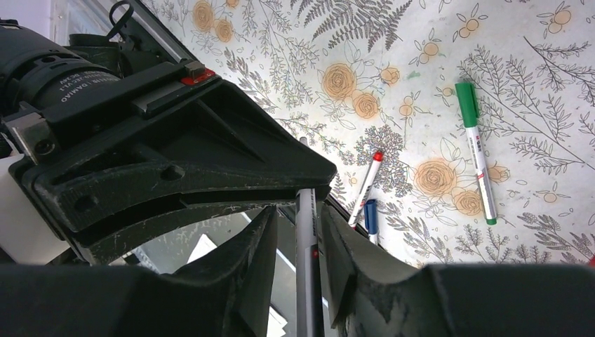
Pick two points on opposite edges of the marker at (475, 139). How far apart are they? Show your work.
Actual size ≈ 13.9 cm
Edges: (463, 82), (495, 223)
Apparent size = √((495 - 463)² + (223 - 82)²) = 145 px
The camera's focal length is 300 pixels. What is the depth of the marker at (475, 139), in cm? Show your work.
Depth = focal length × actual size / apparent size = 300 × 13.9 / 145 = 28.8 cm
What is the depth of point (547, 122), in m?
0.26
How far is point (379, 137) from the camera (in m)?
0.34
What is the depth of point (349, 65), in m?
0.33
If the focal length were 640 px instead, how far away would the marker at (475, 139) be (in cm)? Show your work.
Depth = focal length × actual size / apparent size = 640 × 13.9 / 145 = 61.4 cm
